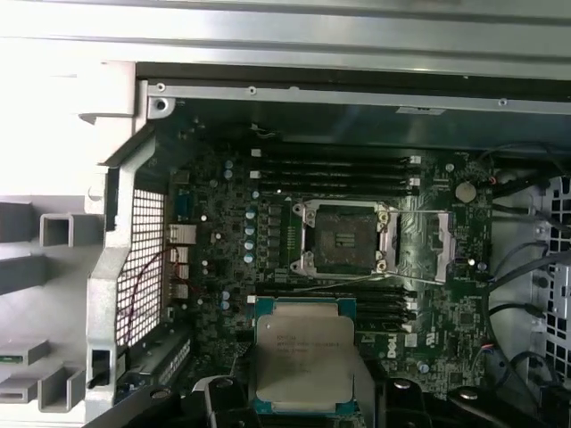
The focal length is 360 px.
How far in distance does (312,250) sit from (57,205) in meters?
0.26

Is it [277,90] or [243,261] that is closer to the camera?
[277,90]

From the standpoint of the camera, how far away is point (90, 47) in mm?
362

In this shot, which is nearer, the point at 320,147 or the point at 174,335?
the point at 174,335

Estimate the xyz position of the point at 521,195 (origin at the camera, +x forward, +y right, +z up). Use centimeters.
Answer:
(35.9, 24.3, 2.3)

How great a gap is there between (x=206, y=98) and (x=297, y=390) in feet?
0.50

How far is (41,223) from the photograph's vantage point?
0.32 metres

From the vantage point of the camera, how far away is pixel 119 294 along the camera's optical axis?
0.700 ft

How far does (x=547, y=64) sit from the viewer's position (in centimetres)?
35.5

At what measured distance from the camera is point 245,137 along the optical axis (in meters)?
0.33

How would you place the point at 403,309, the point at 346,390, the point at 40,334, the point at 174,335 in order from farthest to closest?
1. the point at 40,334
2. the point at 403,309
3. the point at 174,335
4. the point at 346,390

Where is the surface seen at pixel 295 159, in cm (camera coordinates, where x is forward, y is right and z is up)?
(33.9, 1.1, 5.6)

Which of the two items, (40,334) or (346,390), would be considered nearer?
(346,390)

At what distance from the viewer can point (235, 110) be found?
0.822 feet

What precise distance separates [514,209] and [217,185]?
0.30 m

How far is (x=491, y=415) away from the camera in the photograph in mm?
95

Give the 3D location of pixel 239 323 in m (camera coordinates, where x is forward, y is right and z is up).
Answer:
(0.340, -0.042, -0.101)

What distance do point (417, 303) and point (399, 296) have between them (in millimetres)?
22

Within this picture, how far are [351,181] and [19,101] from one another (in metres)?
0.35

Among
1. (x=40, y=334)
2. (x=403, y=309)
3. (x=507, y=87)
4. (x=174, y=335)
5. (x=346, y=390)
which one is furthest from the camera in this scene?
(x=40, y=334)

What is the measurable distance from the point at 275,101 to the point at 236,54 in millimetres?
202

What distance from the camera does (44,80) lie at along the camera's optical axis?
14.25 inches

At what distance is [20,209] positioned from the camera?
34.3 centimetres
